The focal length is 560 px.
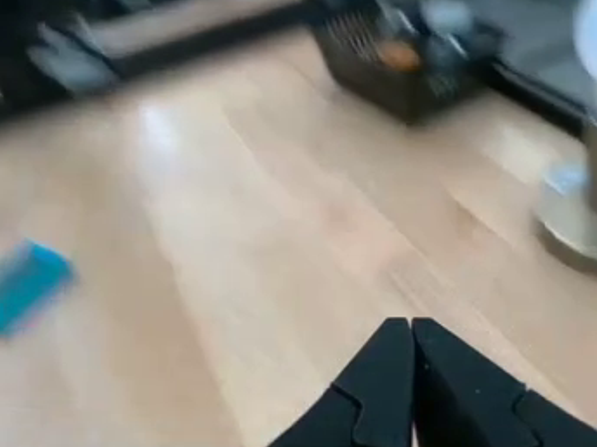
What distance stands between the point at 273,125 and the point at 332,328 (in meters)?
0.237

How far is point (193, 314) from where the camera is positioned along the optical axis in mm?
344

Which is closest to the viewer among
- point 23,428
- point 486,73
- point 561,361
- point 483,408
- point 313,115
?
point 483,408

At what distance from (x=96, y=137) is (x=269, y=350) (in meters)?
0.320

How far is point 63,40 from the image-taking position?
2.098 feet

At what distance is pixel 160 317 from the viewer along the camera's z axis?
0.347 metres

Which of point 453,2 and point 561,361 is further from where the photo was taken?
point 453,2

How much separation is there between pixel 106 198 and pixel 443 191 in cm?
26.1

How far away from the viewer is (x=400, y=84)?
1.414 feet

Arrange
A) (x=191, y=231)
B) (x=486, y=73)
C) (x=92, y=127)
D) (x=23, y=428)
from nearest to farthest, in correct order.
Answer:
(x=23, y=428)
(x=191, y=231)
(x=486, y=73)
(x=92, y=127)

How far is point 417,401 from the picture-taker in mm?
84

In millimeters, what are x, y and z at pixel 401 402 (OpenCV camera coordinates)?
(13, 22, 69)

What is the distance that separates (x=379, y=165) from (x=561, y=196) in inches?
5.48

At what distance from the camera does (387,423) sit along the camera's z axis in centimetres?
6.3

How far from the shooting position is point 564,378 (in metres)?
0.263

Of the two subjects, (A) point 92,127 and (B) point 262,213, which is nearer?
(B) point 262,213

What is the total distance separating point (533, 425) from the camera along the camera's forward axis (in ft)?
0.200

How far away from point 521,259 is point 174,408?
0.215m

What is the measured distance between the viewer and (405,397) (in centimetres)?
7.0

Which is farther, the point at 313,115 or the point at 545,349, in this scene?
the point at 313,115

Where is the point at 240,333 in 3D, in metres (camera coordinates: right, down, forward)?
(-0.033, 0.063, 0.325)

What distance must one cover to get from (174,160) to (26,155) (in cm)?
15.3

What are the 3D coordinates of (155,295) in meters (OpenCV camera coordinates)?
(-0.089, 0.046, 0.362)
